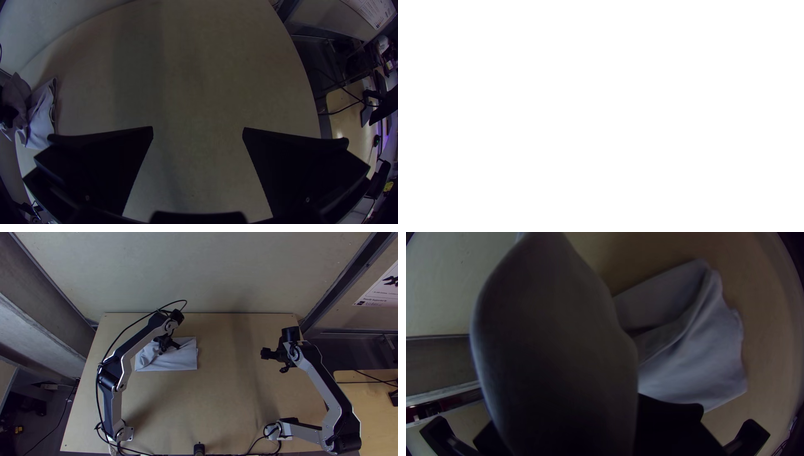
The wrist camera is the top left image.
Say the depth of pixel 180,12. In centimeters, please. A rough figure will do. 29 cm
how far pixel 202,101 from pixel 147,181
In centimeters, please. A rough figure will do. 17 cm
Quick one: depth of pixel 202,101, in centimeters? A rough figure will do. 24 cm
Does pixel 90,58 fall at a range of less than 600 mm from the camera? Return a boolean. true
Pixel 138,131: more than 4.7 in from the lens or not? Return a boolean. false
